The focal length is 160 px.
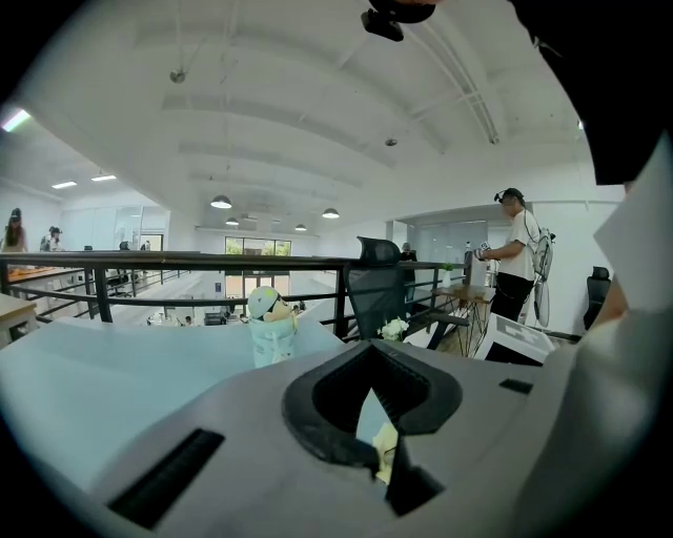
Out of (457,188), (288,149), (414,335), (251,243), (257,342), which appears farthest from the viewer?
(251,243)

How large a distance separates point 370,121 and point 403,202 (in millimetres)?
2290

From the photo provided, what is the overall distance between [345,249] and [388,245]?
496.4 cm

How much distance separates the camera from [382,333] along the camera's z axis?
0.778m

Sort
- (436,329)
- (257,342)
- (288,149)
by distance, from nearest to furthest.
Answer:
(257,342), (436,329), (288,149)

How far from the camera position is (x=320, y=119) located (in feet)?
8.446

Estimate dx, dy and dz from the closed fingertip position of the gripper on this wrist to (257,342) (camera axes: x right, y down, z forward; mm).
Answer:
(-136, 80, 126)

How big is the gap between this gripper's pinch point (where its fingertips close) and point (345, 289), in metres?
0.962

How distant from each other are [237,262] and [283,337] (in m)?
0.609

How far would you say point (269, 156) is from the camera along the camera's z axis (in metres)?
3.600

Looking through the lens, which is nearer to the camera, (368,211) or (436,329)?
(436,329)

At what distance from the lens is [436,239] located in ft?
13.563

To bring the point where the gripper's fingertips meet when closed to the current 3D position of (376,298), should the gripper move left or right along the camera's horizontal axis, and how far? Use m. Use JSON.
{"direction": "right", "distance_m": 0.244}

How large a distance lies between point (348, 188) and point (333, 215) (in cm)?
134.5

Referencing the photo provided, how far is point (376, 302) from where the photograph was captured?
33.74 inches

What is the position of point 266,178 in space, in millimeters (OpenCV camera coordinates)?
(-2119, -2755, 4496)

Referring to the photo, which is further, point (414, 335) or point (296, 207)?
point (296, 207)

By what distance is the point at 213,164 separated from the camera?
11.041ft

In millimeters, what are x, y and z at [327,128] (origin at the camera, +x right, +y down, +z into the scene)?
(-111, -3002, 2871)

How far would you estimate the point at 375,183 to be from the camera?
475.1 cm

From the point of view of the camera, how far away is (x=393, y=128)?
262.6 centimetres

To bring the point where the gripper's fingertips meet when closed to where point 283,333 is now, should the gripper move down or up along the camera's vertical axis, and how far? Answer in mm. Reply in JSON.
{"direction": "down", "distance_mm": 63}

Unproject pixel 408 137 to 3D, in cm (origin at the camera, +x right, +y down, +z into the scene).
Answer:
(169.8, -283.7, 276.5)

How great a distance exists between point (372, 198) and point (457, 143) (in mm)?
2950

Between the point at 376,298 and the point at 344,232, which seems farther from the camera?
the point at 344,232

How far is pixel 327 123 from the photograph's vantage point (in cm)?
269.6

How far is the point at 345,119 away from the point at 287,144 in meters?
1.539
